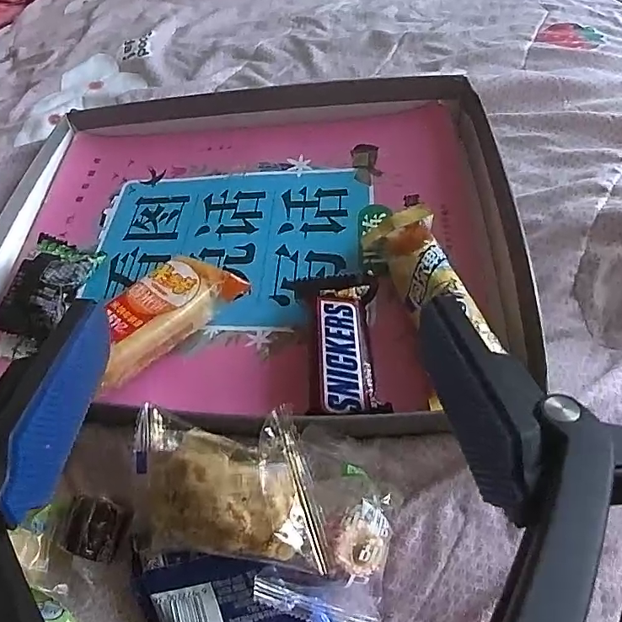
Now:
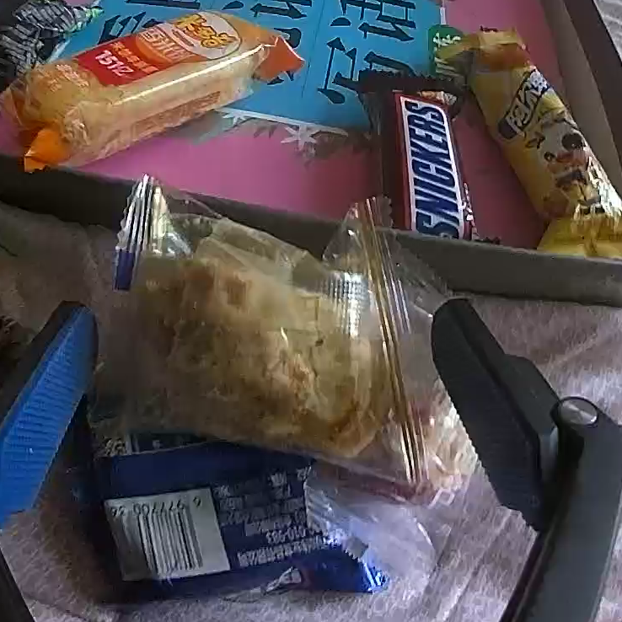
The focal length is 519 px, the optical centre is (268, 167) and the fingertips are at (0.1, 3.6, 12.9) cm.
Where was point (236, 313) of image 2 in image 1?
[200, 485]
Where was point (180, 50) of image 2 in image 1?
[158, 301]
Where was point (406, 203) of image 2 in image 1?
[321, 390]
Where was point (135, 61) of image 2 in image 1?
[128, 316]
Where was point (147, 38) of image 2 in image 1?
[134, 294]
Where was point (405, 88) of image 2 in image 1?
[328, 289]
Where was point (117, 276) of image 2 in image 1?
[137, 466]
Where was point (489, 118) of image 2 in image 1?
[400, 293]
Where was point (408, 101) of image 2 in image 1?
[326, 303]
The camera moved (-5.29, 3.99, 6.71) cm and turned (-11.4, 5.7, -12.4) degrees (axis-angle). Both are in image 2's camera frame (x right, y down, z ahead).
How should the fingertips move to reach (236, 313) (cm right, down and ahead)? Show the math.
Same point in image 1: (200, 485)
Lens distortion: too large to triangulate
Depth ≈ 10.1 cm
Right of the camera = (x − centre x) × depth / focal length = (236 − 268) × 10.1 / 519 = -0.6 cm
Down from the camera = (y − centre y) × depth / focal length = (313 − 167) × 10.1 / 519 = 2.8 cm
Offset = (right, down, depth) − fingertips = (-0.6, 2.8, 10.1) − (0.1, 3.6, 12.9) = (-0.7, -0.8, -2.8) cm
Between the fingers? maybe
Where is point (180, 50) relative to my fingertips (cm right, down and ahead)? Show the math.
Same point in image 1: (158, 301)
Lens distortion: too large to triangulate
Depth ≈ 16.6 cm
Right of the camera = (x − centre x) × depth / focal length = (180 − 268) × 16.6 / 519 = -2.8 cm
Down from the camera = (y − centre y) × depth / focal length = (50 − 167) × 16.6 / 519 = -3.7 cm
Offset = (right, down, depth) − fingertips = (-2.8, -3.7, 16.6) − (0.1, 3.6, 12.9) = (-2.9, -7.3, 3.7) cm
Between the fingers? no
